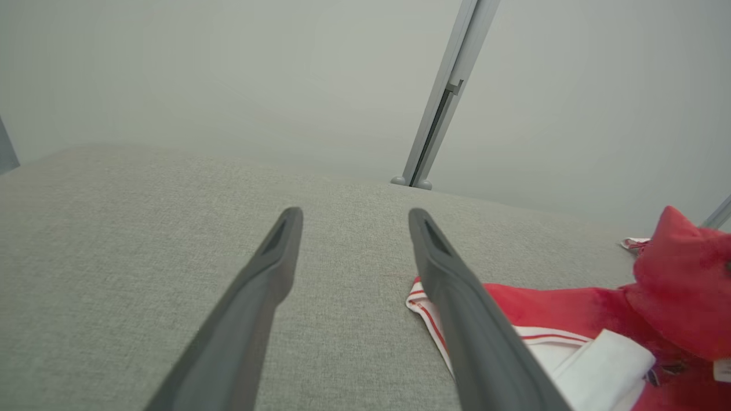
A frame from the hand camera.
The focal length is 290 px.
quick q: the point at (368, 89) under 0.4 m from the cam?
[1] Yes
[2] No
[2] No
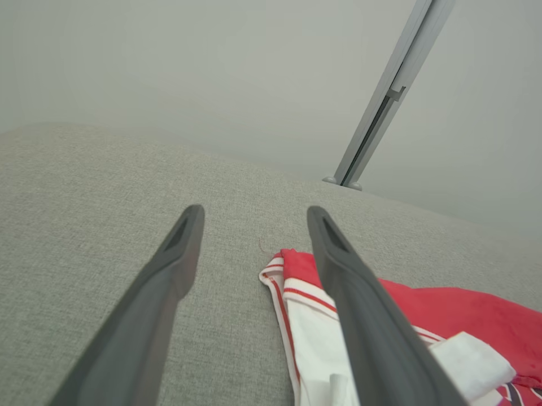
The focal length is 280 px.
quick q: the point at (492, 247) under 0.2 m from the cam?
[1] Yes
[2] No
[2] No
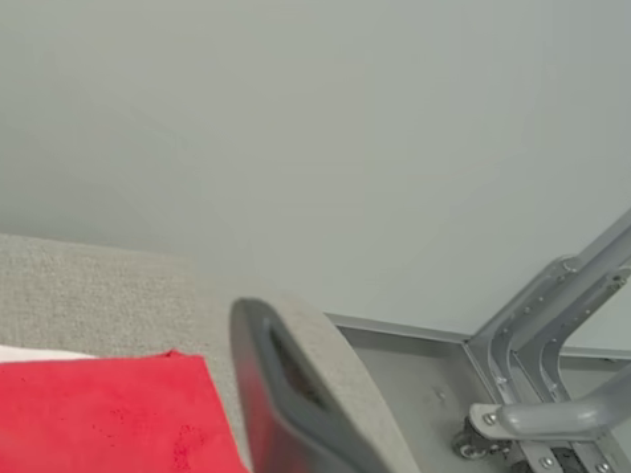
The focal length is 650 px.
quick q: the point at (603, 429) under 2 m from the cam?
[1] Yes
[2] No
[1] Yes
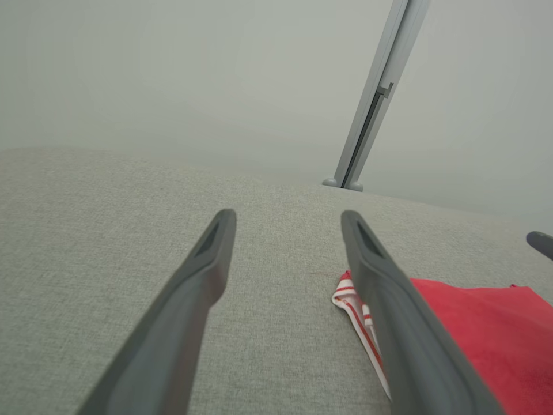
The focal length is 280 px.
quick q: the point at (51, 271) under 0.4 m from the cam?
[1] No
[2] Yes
[2] Yes
